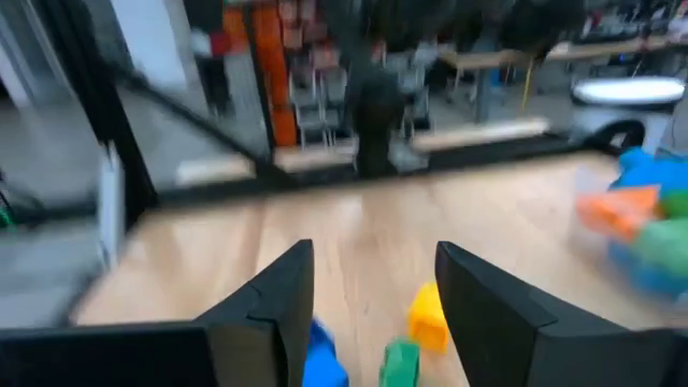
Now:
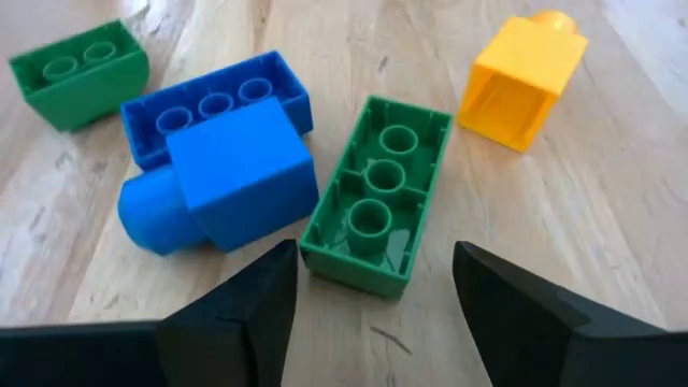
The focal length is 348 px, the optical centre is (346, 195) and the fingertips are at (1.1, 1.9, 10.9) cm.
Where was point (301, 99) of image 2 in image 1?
[330, 339]
